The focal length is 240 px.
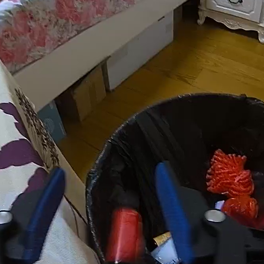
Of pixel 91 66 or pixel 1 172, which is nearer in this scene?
pixel 1 172

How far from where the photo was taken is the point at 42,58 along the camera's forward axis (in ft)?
2.24

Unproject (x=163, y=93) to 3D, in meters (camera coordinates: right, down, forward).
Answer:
(0.157, -0.186, 1.173)

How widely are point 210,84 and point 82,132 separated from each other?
0.69 metres

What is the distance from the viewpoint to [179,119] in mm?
313

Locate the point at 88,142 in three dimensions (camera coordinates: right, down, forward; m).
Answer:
(-0.176, 0.044, 0.985)

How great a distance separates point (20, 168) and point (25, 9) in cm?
55.6

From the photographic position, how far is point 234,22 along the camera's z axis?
1.51 meters

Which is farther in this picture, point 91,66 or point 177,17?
point 177,17

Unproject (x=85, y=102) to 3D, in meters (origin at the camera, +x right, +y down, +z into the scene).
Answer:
(-0.197, -0.127, 1.023)

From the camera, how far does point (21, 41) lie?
0.59 meters

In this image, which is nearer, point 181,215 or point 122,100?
point 181,215

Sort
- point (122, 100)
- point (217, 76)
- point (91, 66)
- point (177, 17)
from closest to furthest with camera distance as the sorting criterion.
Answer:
1. point (91, 66)
2. point (122, 100)
3. point (217, 76)
4. point (177, 17)

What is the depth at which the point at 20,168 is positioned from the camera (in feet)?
0.55

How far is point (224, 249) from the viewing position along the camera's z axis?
0.214 feet

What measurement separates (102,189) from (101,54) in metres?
0.79

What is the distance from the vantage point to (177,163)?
0.31 meters

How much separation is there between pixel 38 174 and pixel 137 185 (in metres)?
0.14

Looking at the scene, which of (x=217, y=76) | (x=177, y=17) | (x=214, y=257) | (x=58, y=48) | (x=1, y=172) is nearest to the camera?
(x=214, y=257)

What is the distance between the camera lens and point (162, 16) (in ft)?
4.18

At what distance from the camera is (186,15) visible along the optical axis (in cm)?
178.3

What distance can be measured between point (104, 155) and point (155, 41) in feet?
3.95
